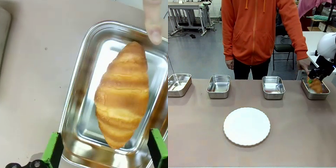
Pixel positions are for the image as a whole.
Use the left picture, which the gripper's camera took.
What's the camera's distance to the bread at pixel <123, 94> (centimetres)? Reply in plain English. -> The bread at pixel <123, 94> sits about 17.8cm away.
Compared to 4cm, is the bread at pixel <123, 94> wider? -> yes
